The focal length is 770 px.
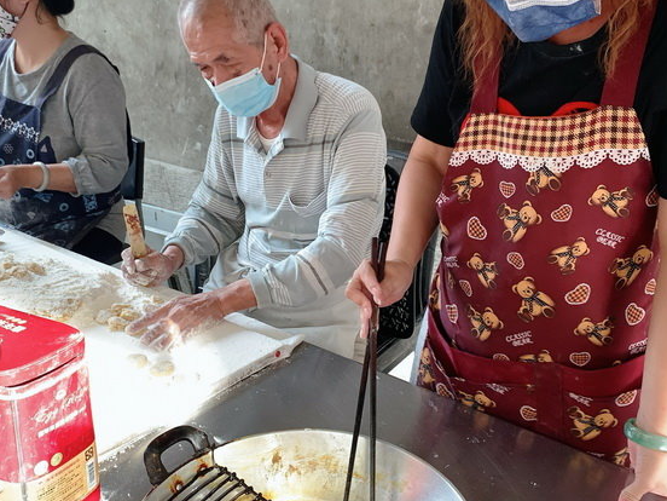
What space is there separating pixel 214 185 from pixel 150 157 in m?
2.10

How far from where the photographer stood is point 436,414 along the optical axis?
4.82 feet

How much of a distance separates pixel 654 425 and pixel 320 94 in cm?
140

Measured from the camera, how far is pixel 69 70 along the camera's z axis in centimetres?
279

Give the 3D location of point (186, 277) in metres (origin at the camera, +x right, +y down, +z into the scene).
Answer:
(-0.54, 0.10, 2.81)

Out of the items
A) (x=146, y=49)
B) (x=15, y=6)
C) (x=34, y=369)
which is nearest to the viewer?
(x=34, y=369)

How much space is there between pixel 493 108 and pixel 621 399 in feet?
2.00

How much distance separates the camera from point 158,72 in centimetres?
418

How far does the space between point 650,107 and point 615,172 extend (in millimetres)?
124

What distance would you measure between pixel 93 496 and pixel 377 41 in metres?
2.50

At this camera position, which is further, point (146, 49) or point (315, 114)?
point (146, 49)

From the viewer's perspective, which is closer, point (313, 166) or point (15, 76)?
point (313, 166)

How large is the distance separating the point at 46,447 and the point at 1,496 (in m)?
0.10

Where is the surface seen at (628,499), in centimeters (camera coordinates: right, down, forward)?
(46, 39, 121)

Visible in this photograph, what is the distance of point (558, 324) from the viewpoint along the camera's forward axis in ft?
4.83

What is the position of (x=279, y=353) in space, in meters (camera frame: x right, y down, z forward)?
(-0.12, 0.23, 1.68)

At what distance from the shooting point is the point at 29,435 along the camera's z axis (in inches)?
38.6

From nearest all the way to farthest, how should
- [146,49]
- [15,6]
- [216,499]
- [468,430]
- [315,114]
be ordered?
1. [216,499]
2. [468,430]
3. [315,114]
4. [15,6]
5. [146,49]

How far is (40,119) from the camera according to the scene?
2813mm

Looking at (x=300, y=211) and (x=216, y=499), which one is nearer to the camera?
(x=216, y=499)

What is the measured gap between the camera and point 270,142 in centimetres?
232

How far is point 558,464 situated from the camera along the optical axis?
133 cm

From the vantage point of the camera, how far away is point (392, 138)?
338 cm
